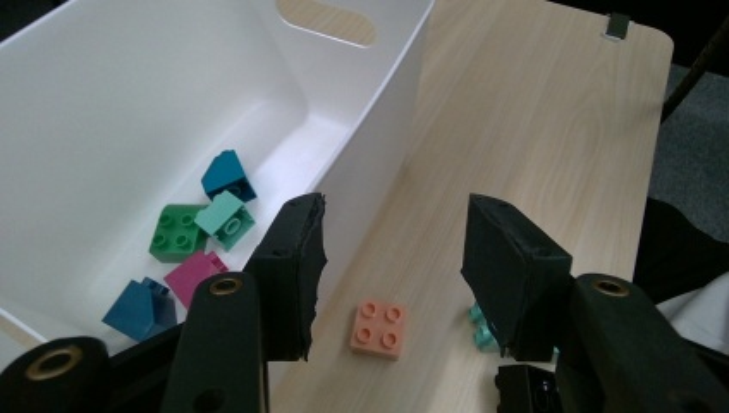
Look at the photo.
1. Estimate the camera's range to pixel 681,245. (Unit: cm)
34.3 cm
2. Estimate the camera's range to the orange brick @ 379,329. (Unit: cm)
23.6 cm
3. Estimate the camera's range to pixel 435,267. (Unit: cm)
27.8 cm
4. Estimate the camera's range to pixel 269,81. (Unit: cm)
34.1 cm
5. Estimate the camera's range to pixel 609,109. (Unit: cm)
36.0 cm
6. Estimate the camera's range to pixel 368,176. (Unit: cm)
21.0 cm
